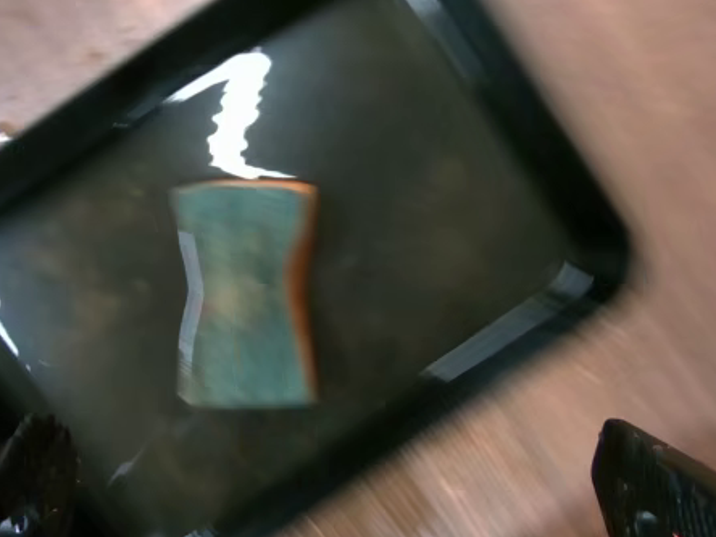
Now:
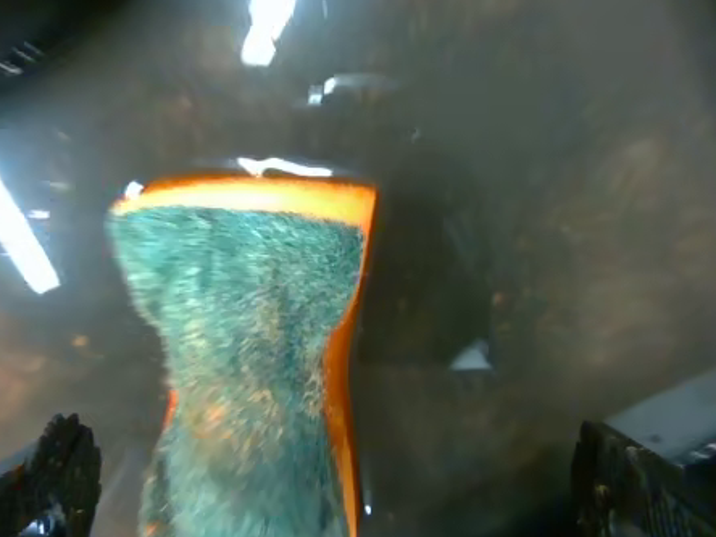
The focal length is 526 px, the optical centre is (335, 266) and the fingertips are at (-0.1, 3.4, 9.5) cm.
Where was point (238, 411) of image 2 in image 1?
[242, 295]
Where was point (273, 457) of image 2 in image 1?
[262, 319]
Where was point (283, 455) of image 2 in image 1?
[267, 318]
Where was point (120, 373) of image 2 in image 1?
[162, 306]
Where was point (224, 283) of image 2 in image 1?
[236, 222]
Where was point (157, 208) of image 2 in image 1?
[202, 188]
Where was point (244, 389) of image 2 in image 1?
[243, 282]
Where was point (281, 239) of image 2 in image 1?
[267, 200]
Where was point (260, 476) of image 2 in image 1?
[251, 333]
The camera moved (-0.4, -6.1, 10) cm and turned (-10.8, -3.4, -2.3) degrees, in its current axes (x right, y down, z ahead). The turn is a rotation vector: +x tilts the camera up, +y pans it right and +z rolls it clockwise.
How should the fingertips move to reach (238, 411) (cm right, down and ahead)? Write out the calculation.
Same point in image 1: (242, 295)
Lens distortion: small
Corrected for the turn = (242, 295) rotated by (10.8, 3.4, 2.3) degrees = (274, 192)
Parallax in y = 192 - 411 = -219 px
Pixels from centre = 192 - 266 = -74 px
Depth = (focal length * move down - pixels from centre * move ahead) / parallax = (526 * (-6.1) - (-74) * 10) / (-219) = (-3208.6 - (-740)) / (-219) = -2468.6 / (-219) = 11.3 cm
Right of the camera = (x - centre x) * depth / focal length = (238 - 335) * 11.3 / 526 = -2.1 cm
Down from the camera = (y - centre y) * depth / focal length = (411 - 266) * 11.3 / 526 = 3.1 cm
Offset = (right, down, depth) - fingertips = (-2.1, 3.1, 11.3) - (-0.1, 3.4, 9.5) = (-2.0, -0.3, 1.8) cm
Would closing now pinch that exact spot? no
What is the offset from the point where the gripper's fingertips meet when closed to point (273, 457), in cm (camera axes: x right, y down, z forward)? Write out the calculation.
Same point in image 1: (262, 319)
Lens distortion: small
Corrected for the turn = (262, 319) rotated by (10.8, 3.4, 2.3) degrees = (294, 217)
Parallax in y = 217 - 457 = -240 px
Pixels from centre = 217 - 266 = -49 px
Depth = (focal length * move down - pixels from centre * move ahead) / parallax = (526 * (-6.1) - (-49) * 10) / (-240) = (-3208.6 - (-490)) / (-240) = -2718.6 / (-240) = 11.3 cm
Right of the camera = (x - centre x) * depth / focal length = (273 - 335) * 11.3 / 526 = -1.3 cm
Down from the camera = (y - centre y) * depth / focal length = (457 - 266) * 11.3 / 526 = 4.1 cm
Offset = (right, down, depth) - fingertips = (-1.3, 4.1, 11.3) - (-0.1, 3.4, 9.5) = (-1.2, 0.7, 1.8) cm
Would closing now pinch that exact spot? maybe
